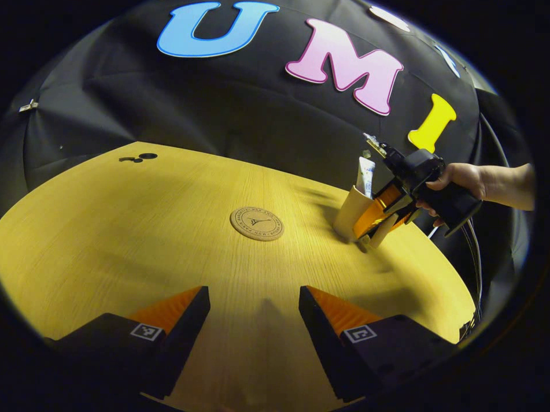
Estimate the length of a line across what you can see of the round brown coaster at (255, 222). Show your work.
Actual size ≈ 8.9 cm
Opposite edges: (231, 215), (282, 232)
Size in pixels = √((282 - 231)² + (232 - 215)²) = 54 px
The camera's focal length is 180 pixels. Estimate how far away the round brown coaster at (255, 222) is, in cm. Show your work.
Depth = focal length × actual size / size in pixels = 180 × 8.9 / 54 = 29.7 cm
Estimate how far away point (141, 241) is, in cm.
19.4
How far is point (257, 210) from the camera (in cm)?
33.7
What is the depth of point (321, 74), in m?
0.353
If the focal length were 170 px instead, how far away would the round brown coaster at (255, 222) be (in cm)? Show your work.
Depth = focal length × actual size / size in pixels = 170 × 8.9 / 54 = 28.0 cm
